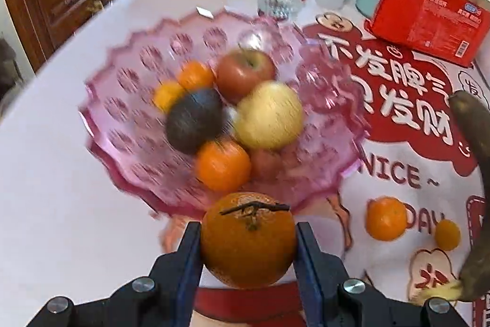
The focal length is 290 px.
If you ran a tape measure from the lens to each object, which of the tangerine seen at (223, 162) or the orange seen at (246, 245) would give the larger reading? -> the tangerine
What sign is the pink bowl seen at (123, 119)'s horizontal offset from centre if rightward counts as positive, negative or positive? -> negative
